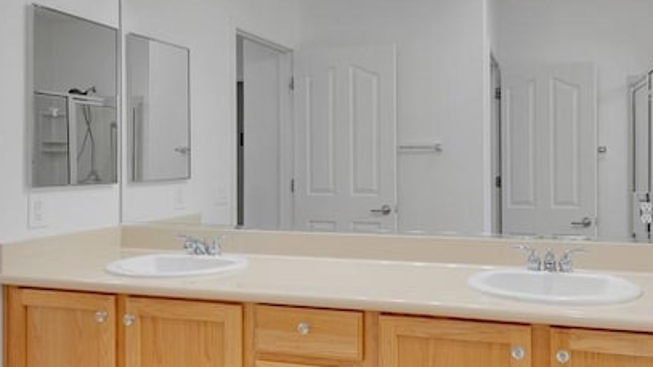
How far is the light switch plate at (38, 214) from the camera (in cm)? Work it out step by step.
Edges: (37, 195), (37, 229)
Physical size: about 11.8 cm
Size in pixels = 229 - 195 = 34 px
Focal length: about 620 px
Distance = focal length * physical size / size in pixels = 620 * 11.8 / 34 = 215.2 cm
